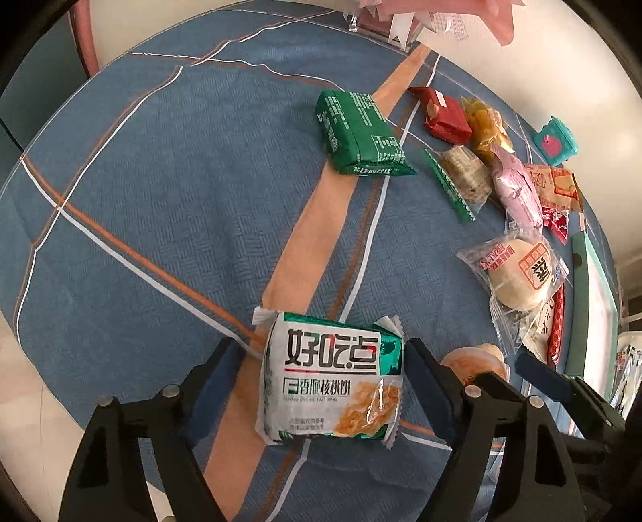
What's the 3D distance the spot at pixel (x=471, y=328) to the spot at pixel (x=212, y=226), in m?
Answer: Approximately 0.174 meters.
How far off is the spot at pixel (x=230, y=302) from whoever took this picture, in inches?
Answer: Roughly 4.6 inches from the viewpoint.
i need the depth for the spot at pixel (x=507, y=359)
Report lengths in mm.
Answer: Somewhere near 144 millimeters.
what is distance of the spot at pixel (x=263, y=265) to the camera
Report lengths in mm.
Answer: Close to 124 millimeters.
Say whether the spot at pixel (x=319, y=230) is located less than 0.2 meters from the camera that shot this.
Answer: yes
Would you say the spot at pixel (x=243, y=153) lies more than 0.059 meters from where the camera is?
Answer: yes
